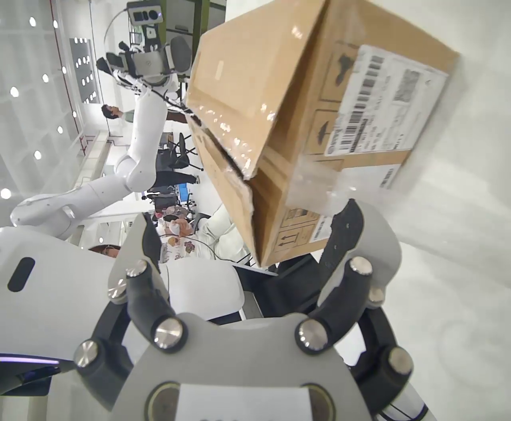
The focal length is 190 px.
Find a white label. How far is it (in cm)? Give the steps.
Position in the image: (391, 95)
Edge pixels: (373, 151), (404, 57)
Apparent size = √((404 - 373)² + (151 - 57)²) = 99 px
True size ≈ 7.7 cm
Depth = focal length × true size / apparent size = 190 × 7.7 / 99 = 14.8 cm
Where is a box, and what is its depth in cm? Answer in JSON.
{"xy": [337, 85], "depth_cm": 12.7}
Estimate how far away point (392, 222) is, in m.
0.22
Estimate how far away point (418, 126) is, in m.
0.18
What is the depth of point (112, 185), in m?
0.57
